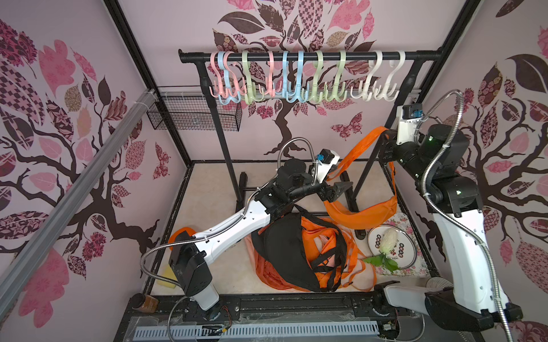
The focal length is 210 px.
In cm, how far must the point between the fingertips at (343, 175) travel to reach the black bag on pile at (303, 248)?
33.7
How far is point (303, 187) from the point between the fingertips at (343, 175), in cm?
15.6
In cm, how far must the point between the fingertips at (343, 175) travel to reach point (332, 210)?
19.7
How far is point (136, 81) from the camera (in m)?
0.847
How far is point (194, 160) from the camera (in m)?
1.278
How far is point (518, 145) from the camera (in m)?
0.582
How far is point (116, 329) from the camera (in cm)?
71.4
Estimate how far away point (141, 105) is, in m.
0.806
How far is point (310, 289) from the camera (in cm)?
70.8
